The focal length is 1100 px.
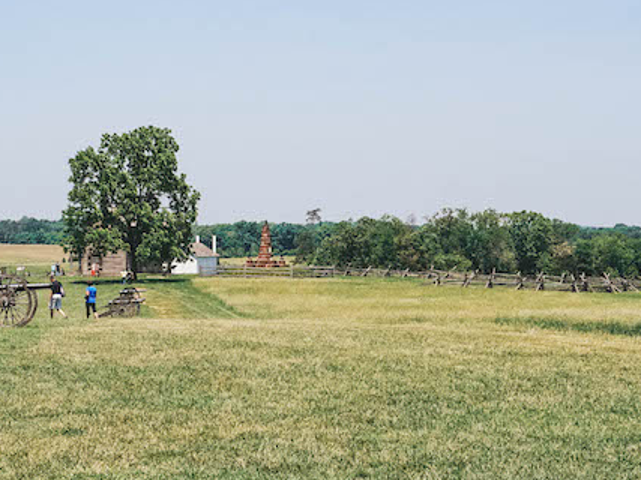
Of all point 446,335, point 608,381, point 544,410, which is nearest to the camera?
point 544,410

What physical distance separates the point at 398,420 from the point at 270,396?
304cm

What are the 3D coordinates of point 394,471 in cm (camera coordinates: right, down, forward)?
(90, 297, 1474)

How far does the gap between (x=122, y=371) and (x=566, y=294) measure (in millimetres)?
42734

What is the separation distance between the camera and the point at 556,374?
25.0 m

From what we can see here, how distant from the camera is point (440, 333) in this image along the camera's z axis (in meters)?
35.5

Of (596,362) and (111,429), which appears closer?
(111,429)

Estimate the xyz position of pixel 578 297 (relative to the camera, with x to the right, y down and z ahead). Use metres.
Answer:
(12.73, 2.81, 57.81)

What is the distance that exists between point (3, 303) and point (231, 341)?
912 cm

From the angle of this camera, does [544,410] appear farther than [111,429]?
Yes

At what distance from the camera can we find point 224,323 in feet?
124

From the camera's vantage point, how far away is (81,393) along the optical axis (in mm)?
20185

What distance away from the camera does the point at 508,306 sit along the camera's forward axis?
170 feet

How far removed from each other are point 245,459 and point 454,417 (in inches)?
193

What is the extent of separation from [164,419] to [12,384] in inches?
180

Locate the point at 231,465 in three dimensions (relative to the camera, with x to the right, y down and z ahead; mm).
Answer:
(-1200, 2964, 14763)

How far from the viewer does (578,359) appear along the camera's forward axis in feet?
92.9

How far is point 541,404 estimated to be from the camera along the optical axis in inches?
812

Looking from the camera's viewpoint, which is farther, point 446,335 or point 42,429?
point 446,335

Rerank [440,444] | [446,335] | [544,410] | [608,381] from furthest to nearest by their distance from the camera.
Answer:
[446,335], [608,381], [544,410], [440,444]

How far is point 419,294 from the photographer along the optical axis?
6559 centimetres

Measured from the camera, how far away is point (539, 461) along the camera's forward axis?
15.6m

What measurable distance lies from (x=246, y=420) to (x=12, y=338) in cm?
1345
